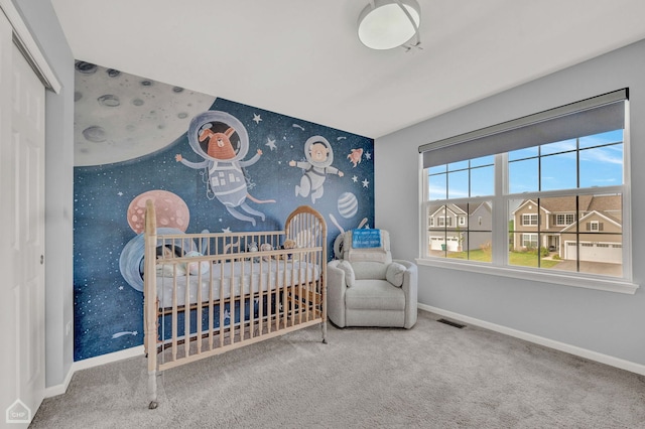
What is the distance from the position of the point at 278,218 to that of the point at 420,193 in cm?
184

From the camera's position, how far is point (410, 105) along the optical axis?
2.88 metres

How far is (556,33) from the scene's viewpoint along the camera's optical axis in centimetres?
178

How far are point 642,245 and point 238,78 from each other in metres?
3.37

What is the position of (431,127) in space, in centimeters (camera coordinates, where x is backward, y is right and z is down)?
(-328, 135, -107)

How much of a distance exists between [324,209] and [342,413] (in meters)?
2.32

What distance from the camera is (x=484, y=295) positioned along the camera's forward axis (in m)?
2.78

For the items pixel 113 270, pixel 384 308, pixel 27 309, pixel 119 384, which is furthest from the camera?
pixel 384 308

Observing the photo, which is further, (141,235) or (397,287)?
(397,287)

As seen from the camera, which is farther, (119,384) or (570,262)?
(570,262)

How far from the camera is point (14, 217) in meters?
1.33

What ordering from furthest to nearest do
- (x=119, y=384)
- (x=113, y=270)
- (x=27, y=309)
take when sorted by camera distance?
1. (x=113, y=270)
2. (x=119, y=384)
3. (x=27, y=309)

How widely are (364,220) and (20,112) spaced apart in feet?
11.1

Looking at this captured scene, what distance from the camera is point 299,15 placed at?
5.31ft

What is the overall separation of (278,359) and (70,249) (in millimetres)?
1751

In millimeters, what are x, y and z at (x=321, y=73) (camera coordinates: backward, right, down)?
(-2246, -4, -1196)

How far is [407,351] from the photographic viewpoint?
7.38 ft

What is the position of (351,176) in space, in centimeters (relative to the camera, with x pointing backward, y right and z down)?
(-379, 41, -54)

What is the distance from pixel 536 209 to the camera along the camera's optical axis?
2553 millimetres

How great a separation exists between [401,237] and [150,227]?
2951 mm

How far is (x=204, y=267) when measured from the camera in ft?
7.15

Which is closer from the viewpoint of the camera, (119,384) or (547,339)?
(119,384)

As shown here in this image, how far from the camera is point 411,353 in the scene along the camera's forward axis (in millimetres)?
2217
